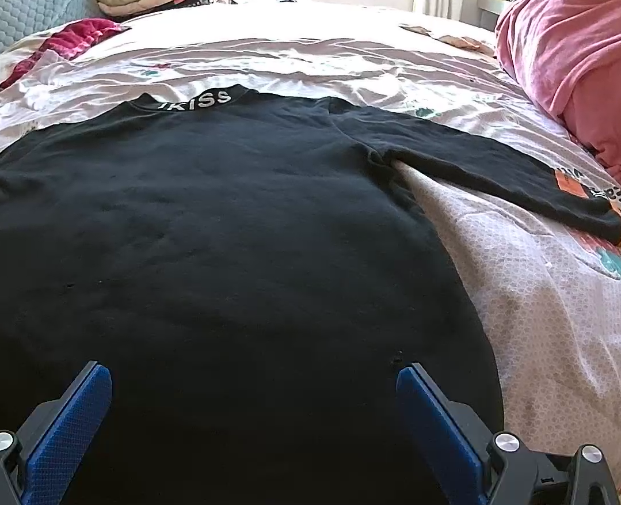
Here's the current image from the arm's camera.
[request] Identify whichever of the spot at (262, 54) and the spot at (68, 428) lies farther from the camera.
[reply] The spot at (262, 54) is more distant.
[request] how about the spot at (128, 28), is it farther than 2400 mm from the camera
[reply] No.
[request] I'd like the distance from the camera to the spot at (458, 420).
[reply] 78 mm or so.
